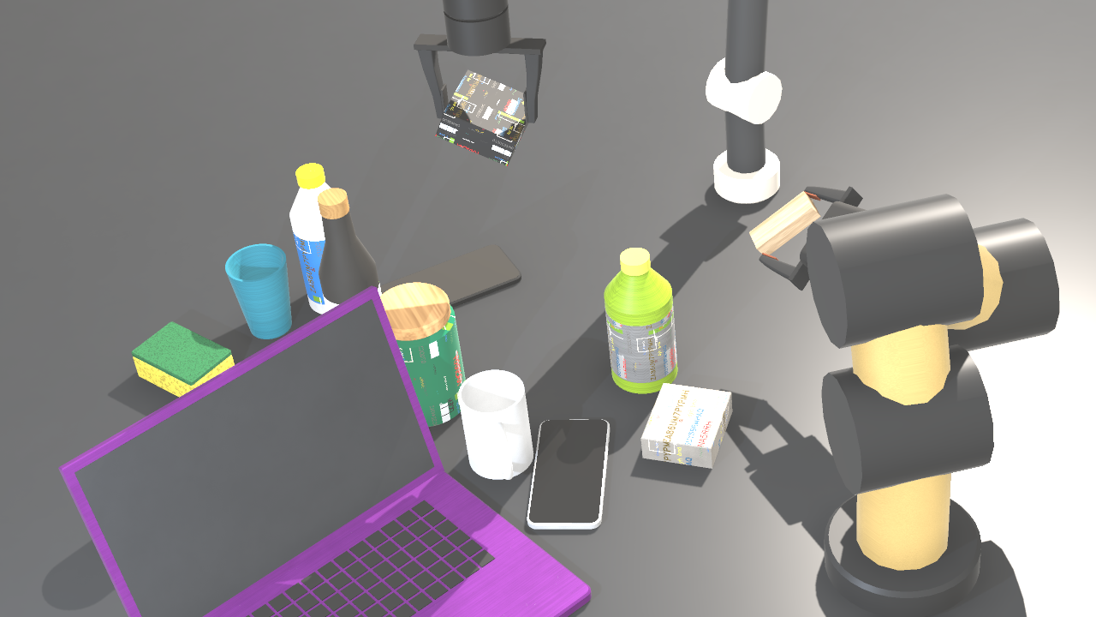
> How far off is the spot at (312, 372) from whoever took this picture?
about 1.80 m
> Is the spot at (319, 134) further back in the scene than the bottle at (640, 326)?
yes
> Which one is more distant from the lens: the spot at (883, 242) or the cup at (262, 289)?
the cup at (262, 289)
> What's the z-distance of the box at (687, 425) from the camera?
about 1.90 m
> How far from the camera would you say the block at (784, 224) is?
about 1.94 m
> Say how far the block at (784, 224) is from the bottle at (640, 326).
about 0.18 m
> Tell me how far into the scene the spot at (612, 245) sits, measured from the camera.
about 2.19 m
